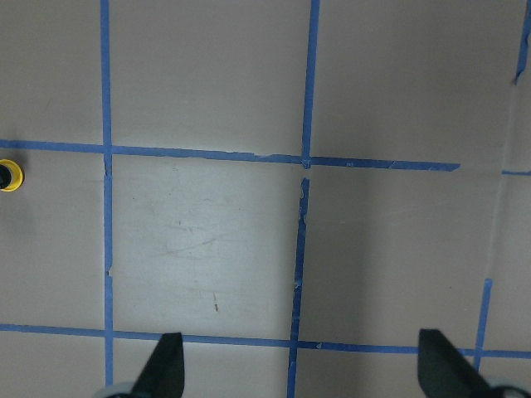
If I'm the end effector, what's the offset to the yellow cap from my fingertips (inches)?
12.5 inches left, 2.1 inches up and 12.2 inches forward to reach the yellow cap.

